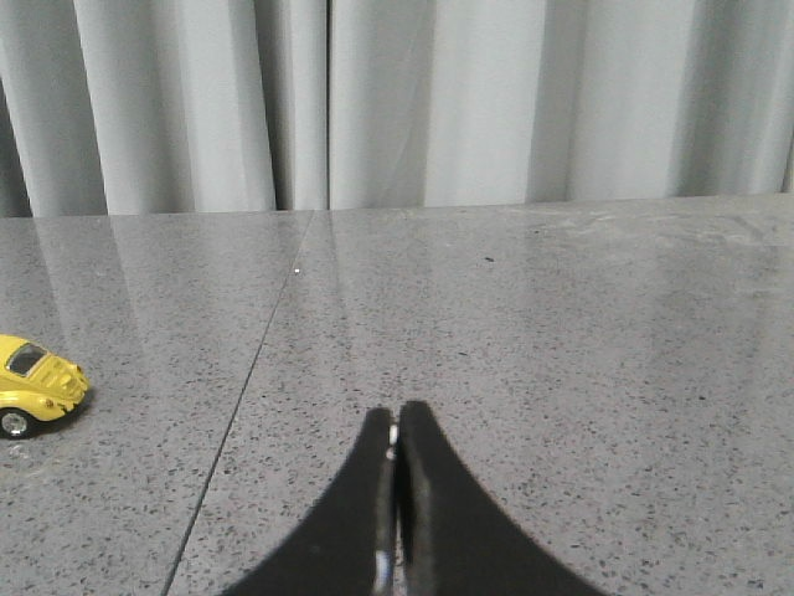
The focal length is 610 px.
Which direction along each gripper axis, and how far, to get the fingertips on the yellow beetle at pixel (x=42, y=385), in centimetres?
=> 17.3 centimetres left / 7.9 centimetres down / 16.2 centimetres forward.
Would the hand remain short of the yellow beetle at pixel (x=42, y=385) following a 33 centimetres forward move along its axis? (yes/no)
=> No.
